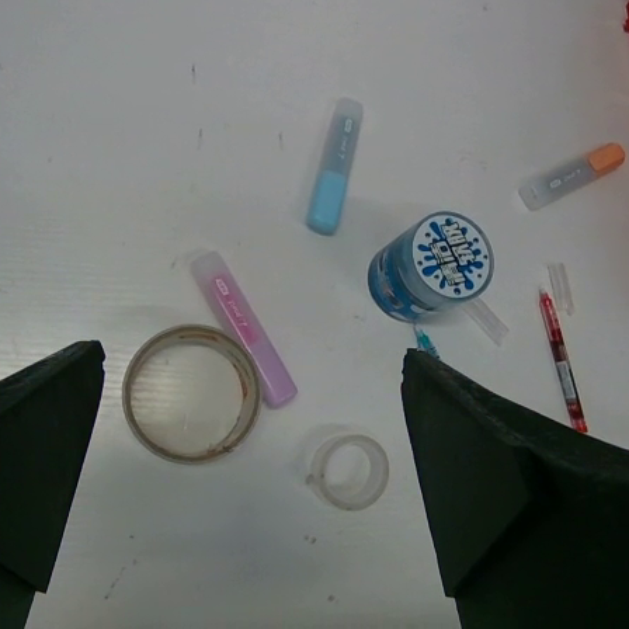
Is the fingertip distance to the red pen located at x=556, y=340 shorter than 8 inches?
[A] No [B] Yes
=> [A] No
